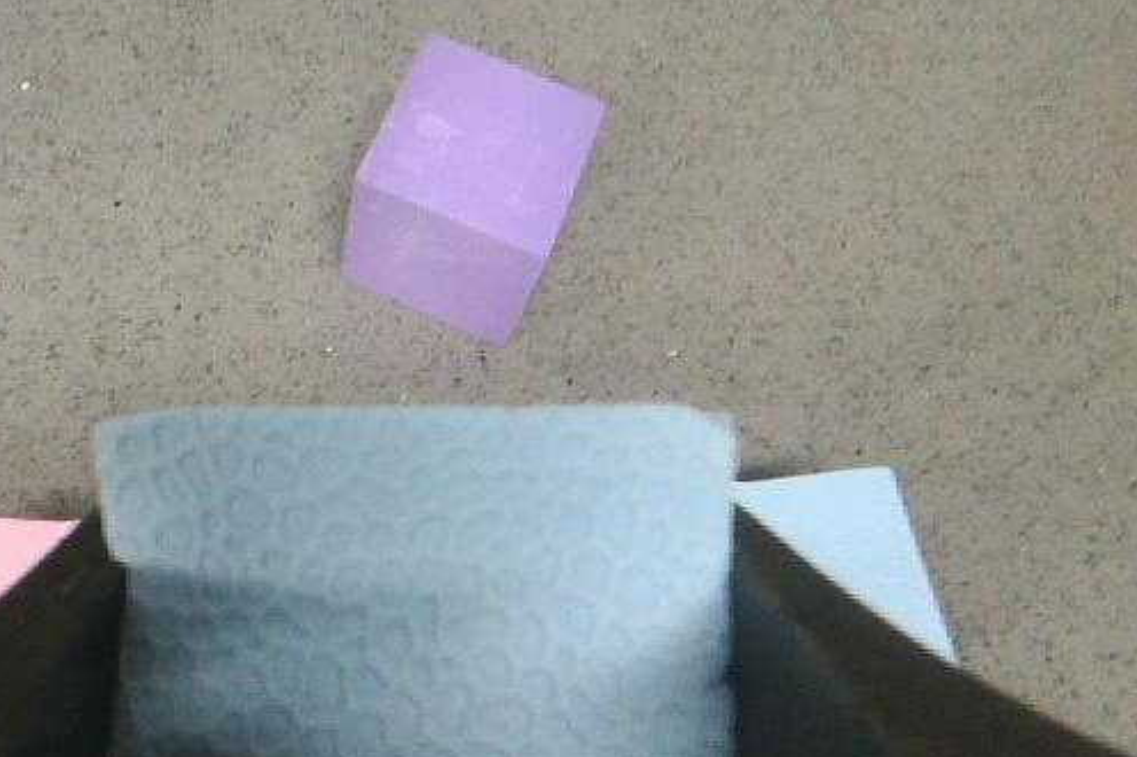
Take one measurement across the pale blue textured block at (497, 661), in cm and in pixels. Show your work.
Real size ~ 5.3 cm
Opposite edges: (121, 664), (726, 660)
Size in pixels = sqrt((726 - 121)**2 + (664 - 660)**2) = 605 px
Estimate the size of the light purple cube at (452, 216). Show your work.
Real size ~ 8.0 cm
Opposite edges: (414, 305), (516, 67)
Size in pixels = sqrt((516 - 414)**2 + (305 - 67)**2) = 259 px
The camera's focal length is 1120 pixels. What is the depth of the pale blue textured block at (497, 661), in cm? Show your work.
Distance = focal length * real size / size in pixels = 1120 * 5.3 / 605 = 9.8 cm
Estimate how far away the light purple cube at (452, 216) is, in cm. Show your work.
Distance = focal length * real size / size in pixels = 1120 * 8.0 / 259 = 34.6 cm
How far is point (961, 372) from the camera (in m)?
0.385
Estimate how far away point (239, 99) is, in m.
0.392
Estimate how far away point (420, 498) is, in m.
0.099
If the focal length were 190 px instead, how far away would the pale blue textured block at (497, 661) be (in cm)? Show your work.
Distance = focal length * real size / size in pixels = 190 * 5.3 / 605 = 1.7 cm
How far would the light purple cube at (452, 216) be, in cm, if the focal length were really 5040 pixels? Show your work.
Distance = focal length * real size / size in pixels = 5040 * 8.0 / 259 = 155.7 cm
